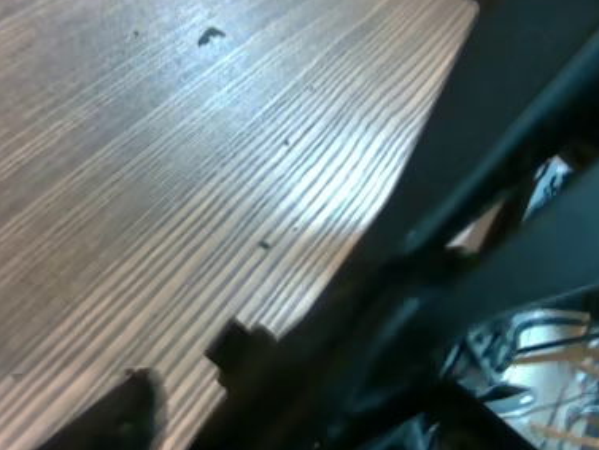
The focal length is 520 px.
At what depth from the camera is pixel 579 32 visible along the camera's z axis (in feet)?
0.246

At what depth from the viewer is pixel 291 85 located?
31.4cm

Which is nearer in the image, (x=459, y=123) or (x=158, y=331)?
(x=459, y=123)

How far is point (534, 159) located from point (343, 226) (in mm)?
259

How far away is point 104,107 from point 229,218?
0.282 feet

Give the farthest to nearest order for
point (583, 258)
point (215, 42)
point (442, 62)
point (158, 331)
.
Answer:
point (442, 62) → point (215, 42) → point (158, 331) → point (583, 258)

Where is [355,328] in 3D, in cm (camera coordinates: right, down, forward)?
(1.0, 1.8, 9.0)

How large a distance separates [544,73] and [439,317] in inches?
1.64

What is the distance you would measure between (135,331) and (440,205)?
19.7 cm

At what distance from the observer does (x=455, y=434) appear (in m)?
0.083

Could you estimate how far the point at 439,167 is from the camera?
0.085 m

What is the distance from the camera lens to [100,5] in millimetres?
237

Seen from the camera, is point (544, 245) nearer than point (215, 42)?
Yes

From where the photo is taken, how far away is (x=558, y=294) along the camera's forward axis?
77 mm

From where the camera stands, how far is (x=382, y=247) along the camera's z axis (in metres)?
0.090

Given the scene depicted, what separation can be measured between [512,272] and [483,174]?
0.016 metres

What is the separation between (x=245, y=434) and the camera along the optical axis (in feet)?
0.309

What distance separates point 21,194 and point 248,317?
0.132 metres

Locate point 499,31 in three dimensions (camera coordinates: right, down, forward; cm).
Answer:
(3.2, -3.1, 8.0)

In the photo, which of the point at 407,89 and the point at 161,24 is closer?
the point at 161,24

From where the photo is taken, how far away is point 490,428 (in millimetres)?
72

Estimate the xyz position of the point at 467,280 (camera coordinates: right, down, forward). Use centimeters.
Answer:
(2.7, 0.9, 8.3)

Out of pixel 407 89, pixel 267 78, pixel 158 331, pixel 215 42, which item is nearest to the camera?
pixel 158 331
